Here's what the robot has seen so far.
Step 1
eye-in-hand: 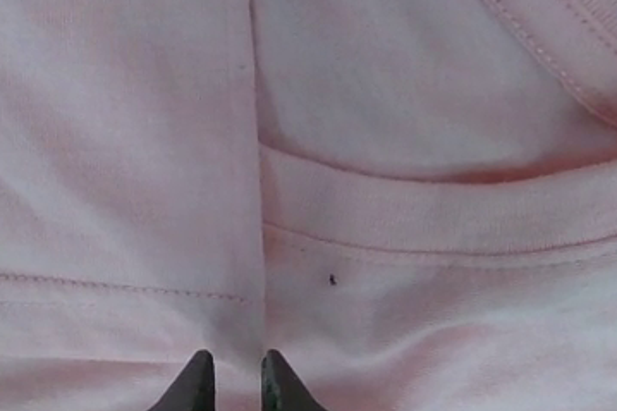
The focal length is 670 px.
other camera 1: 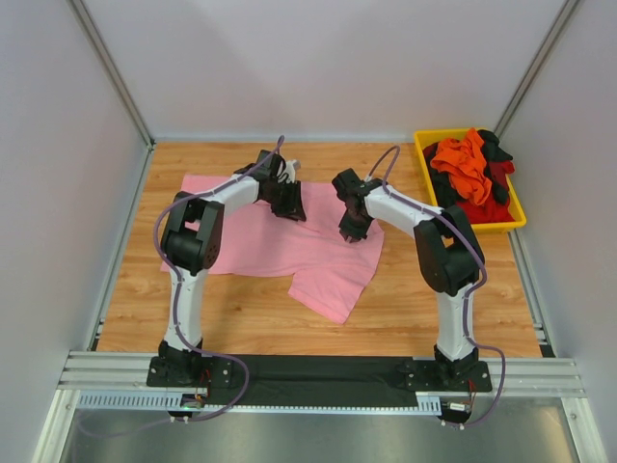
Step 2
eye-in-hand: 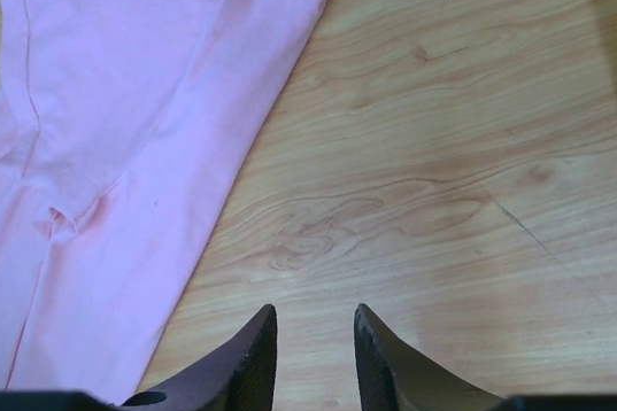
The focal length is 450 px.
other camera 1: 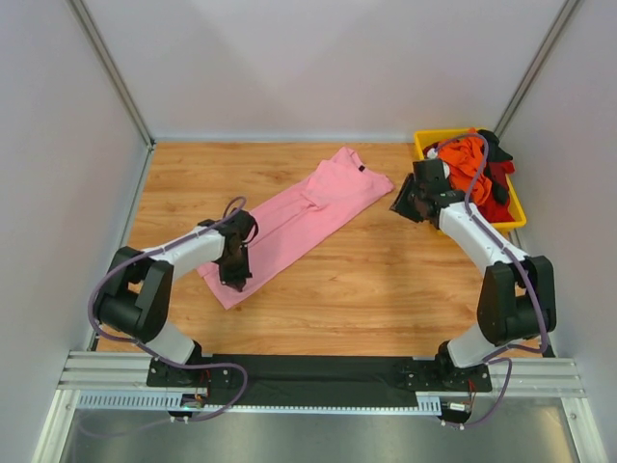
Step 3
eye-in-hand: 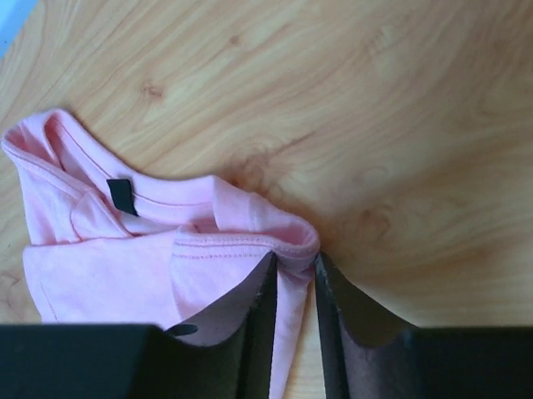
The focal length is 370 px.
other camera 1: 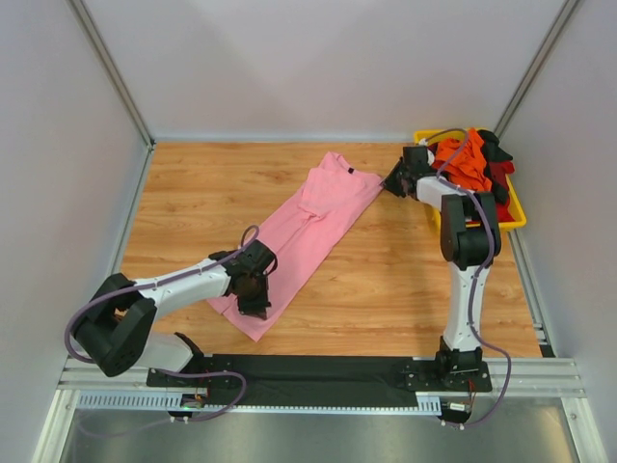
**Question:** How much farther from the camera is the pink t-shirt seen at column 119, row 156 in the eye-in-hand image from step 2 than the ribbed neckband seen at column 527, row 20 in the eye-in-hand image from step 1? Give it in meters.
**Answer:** 0.187 metres

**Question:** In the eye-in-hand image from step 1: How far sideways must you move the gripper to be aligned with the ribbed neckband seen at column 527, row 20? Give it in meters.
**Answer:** right by 0.048 metres

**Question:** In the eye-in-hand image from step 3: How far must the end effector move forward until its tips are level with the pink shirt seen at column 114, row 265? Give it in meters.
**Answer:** 0.035 metres

